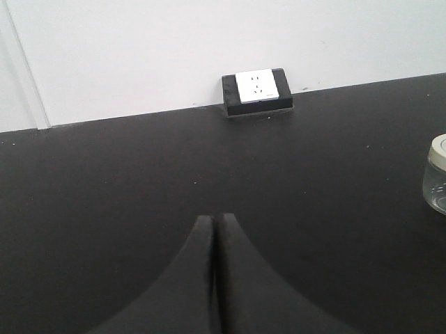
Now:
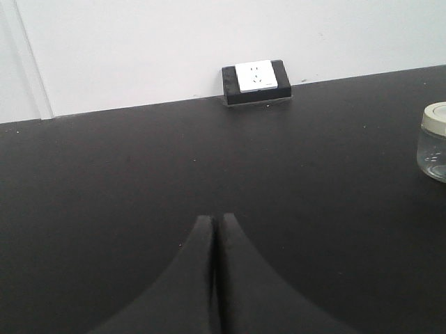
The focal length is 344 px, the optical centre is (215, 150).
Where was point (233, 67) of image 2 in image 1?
[234, 76]
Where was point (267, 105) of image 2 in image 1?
[268, 117]
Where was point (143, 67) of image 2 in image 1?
[142, 76]
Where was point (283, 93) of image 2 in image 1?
[284, 104]
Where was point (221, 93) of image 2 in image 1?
[221, 102]
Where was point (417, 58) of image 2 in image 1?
[421, 66]
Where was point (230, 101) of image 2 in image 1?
[230, 112]
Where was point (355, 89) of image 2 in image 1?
[357, 100]
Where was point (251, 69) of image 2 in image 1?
[252, 78]
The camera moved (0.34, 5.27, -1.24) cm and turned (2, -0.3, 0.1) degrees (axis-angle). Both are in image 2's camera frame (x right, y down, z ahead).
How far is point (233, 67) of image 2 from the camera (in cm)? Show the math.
Match in image 1: (234, 76)
Lens distortion: small
Corrected for the turn = (234, 76) rotated by (-2, 0.3, -0.1) degrees = (236, 88)
Disparity in y = 88 - 67 = 21 px
Pixels from centre = 88 - 150 = -62 px
Depth = (focal length * move down - pixels from centre * move ahead) / disparity = (344 * 5.27 - (-62) * (-1.24)) / 21 = (1812.88 - 76.88) / 21 = 1736 / 21 = 82.7 cm
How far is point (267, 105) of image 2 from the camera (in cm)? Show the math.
Match in image 1: (268, 117)
Lens distortion: small
Corrected for the turn = (268, 117) rotated by (-2, 0.3, -0.1) degrees = (270, 129)
Disparity in y = 129 - 105 = 24 px
Pixels from centre = 129 - 150 = -21 px
Depth = (focal length * move down - pixels from centre * move ahead) / disparity = (344 * 5.27 - (-21) * (-1.24)) / 24 = (1812.88 - 26.04) / 24 = 1786.84 / 24 = 74.5 cm
